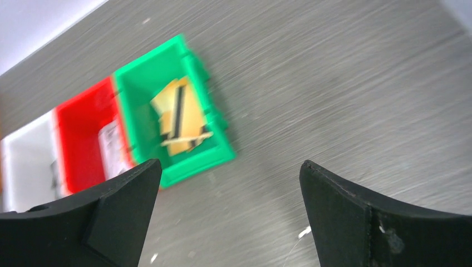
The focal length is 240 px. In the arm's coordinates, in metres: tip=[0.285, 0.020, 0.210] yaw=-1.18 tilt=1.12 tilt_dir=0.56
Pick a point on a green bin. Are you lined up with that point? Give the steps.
Green bin: at (171, 62)
Spot straight below the gripper: (278, 179)
Error right in the image ~ -0.142 m
Error up in the image ~ 0.170 m
Image right, in the arm's axes = (cos(yaw), sin(yaw)) = (cos(-1.18), sin(-1.18)) = (0.381, -0.925)
Image up, in the arm's axes = (-sin(yaw), cos(yaw)) = (0.925, 0.381)
Move = error right * image right + error up * image up = -0.142 * (0.381, -0.925) + 0.170 * (0.925, 0.381) = (0.103, 0.196) m
Goal = tip + move = (0.285, 0.020) + (0.103, 0.196) = (0.388, 0.216) m
Distance to move = sqrt(0.103**2 + 0.196**2) = 0.221 m
Lined up (within 0.02 m)? 0.221 >= 0.02, so no
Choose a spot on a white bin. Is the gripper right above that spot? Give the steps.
White bin: at (32, 186)
Spot straight below the gripper: (278, 179)
Error right in the image ~ -0.416 m
Error up in the image ~ -0.009 m
Image right, in the arm's axes = (cos(yaw), sin(yaw)) = (cos(-1.18), sin(-1.18)) = (0.381, -0.925)
Image up, in the arm's axes = (-sin(yaw), cos(yaw)) = (0.925, 0.381)
Move = error right * image right + error up * image up = -0.416 * (0.381, -0.925) + (-0.009) * (0.925, 0.381) = (-0.167, 0.381) m
Goal = tip + move = (0.285, 0.020) + (-0.167, 0.381) = (0.118, 0.401) m
Distance to move = sqrt((-0.167)**2 + 0.381**2) = 0.416 m
Lined up (within 0.02 m)? 0.416 >= 0.02, so no
